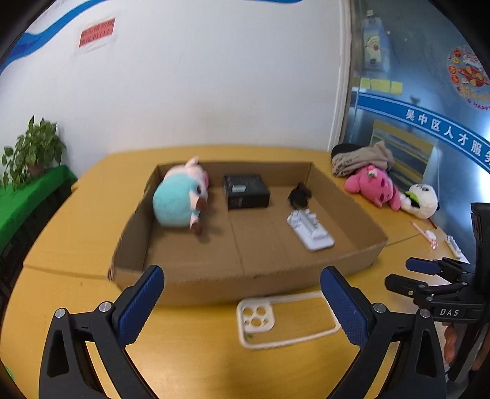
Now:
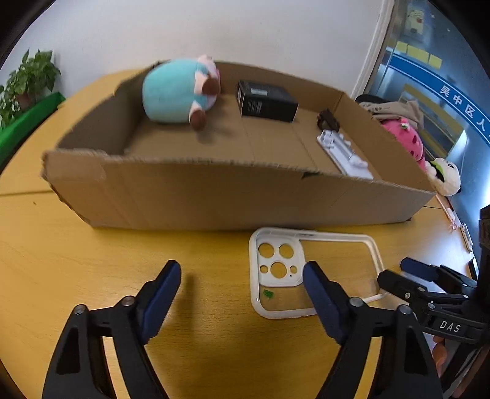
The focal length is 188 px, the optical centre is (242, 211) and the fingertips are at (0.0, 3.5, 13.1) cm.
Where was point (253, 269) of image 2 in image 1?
[239, 324]
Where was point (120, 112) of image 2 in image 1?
[140, 222]
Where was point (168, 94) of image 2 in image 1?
[173, 209]
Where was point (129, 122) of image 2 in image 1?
[147, 227]
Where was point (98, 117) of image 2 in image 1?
[130, 233]
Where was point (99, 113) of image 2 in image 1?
[129, 229]
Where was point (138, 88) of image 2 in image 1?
[149, 201]
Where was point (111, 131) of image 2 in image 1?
[138, 239]
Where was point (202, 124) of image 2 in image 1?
[199, 232]
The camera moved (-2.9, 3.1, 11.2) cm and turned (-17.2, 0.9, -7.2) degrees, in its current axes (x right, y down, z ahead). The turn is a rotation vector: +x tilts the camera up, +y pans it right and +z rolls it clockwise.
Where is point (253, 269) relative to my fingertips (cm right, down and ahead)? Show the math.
Same point in image 1: (239, 324)
Lens distortion: significant, but it mostly cancels in the depth
Without the rotation = (239, 324) rotated by (17.2, -0.9, 7.2) degrees = (227, 256)
Shift in x = 227 - 253 = -26 px
Pixels from centre = 227 - 242 = -15 px
Depth = (focal length * move right - pixels from centre * move ahead) / shift = (188 * (-2.9) - (-15) * 11.2) / (-26) = (-545.2 - (-168)) / (-26) = -377.2 / (-26) = 14.5 cm
Right of the camera = (x - centre x) * depth / focal length = (253 - 242) * 14.5 / 188 = 0.8 cm
Down from the camera = (y - centre y) * depth / focal length = (269 - 211) * 14.5 / 188 = 4.5 cm
From the fingertips = (right, down, depth) - fingertips = (0.8, 4.5, 14.5) - (0.0, 3.5, 13.1) = (0.8, 1.0, 1.4) cm
If I closed now, would that point be between the fingertips? maybe
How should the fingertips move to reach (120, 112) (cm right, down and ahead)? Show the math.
Same point in image 1: (140, 222)
Lens distortion: too large to triangulate
Estimated depth: about 16.9 cm
Right of the camera: about -14.7 cm
Down from the camera: about -11.9 cm
From the fingertips = (right, down, depth) - fingertips = (-14.7, -11.9, 16.9) - (0.0, 3.5, 13.1) = (-14.7, -15.4, 3.8) cm
If I closed now, would that point be between the fingertips? no
